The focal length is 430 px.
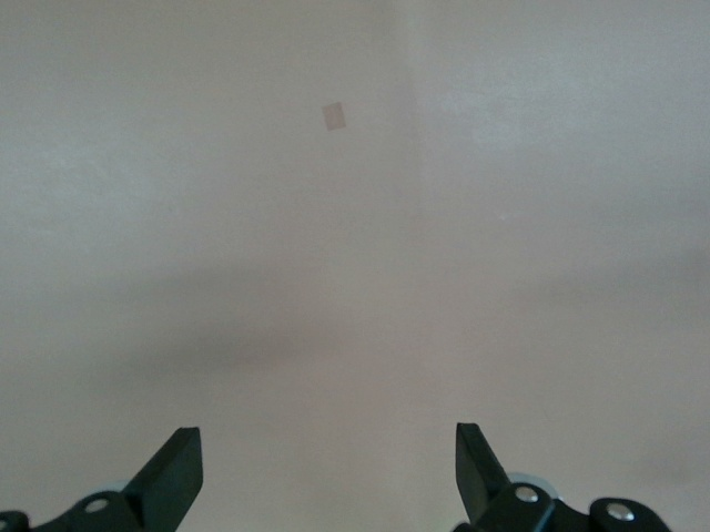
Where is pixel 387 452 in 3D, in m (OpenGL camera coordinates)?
(0.042, -0.259, -0.610)

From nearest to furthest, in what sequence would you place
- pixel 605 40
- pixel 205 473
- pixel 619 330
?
pixel 605 40
pixel 619 330
pixel 205 473

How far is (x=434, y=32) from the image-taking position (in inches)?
19.50

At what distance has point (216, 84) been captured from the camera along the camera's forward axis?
1.655 feet

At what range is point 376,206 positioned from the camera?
1.762ft

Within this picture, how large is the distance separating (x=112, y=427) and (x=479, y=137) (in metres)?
0.626

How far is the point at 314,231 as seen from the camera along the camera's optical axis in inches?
21.36

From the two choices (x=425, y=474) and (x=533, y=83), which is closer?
(x=533, y=83)

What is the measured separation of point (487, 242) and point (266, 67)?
342mm

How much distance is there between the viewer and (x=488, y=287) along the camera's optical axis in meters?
0.561

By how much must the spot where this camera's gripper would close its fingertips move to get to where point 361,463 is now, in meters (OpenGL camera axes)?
(0.014, -0.214, -0.449)

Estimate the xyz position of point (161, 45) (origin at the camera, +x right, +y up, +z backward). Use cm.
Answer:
(-22.9, 26.1, -49.5)

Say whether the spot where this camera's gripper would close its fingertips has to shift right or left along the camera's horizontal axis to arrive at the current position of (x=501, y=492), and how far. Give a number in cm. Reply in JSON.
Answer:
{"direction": "right", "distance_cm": 4.7}

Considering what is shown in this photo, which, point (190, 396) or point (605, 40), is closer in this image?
point (605, 40)

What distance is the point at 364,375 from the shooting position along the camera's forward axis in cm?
58.4

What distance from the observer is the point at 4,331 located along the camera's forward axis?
56.5cm

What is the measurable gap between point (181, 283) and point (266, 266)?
4.48 inches

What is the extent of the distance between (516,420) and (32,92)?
74.5 centimetres

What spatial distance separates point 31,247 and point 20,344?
0.442 ft

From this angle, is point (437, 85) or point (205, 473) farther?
point (205, 473)

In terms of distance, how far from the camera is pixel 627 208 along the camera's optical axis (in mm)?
541

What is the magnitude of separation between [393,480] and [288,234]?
1.259 feet

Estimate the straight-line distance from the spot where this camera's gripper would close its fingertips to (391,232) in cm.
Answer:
39.9

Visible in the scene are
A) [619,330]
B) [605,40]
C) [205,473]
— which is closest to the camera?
[605,40]

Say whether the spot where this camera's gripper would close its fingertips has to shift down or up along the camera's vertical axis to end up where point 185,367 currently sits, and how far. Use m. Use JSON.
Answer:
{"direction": "down", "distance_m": 0.069}

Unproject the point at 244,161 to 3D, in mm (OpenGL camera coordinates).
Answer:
(-139, 134, -523)

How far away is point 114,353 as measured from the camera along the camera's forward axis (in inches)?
22.57
